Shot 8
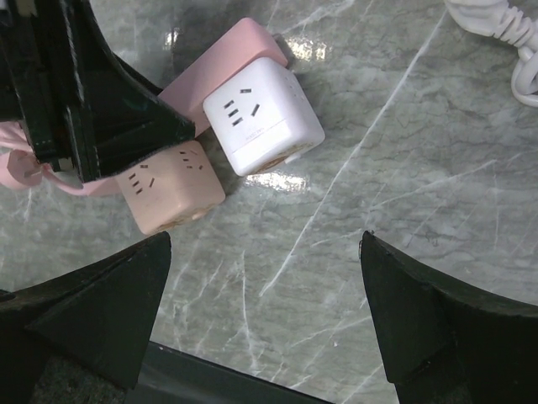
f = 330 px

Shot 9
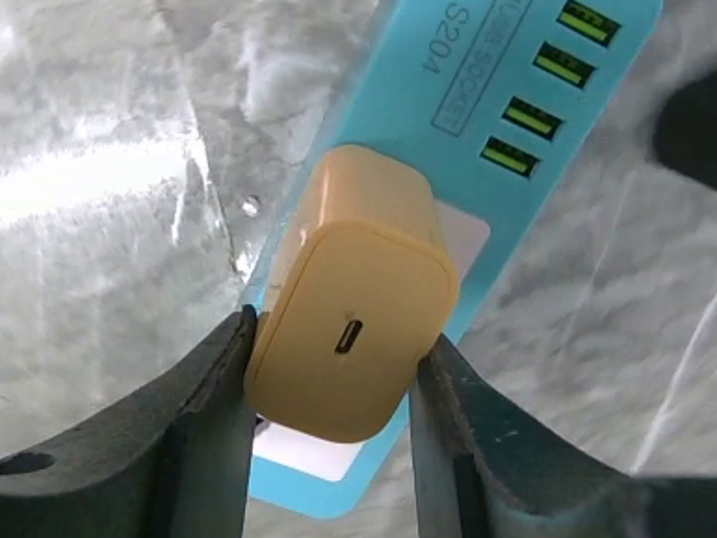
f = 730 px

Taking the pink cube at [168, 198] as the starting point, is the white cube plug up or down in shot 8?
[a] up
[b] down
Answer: a
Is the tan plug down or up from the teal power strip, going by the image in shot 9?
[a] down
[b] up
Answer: a
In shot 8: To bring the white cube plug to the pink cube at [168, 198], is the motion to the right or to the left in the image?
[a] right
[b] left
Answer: b
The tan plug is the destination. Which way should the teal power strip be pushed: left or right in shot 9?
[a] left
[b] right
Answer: a
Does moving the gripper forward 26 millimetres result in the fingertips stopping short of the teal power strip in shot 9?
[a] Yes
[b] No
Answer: a
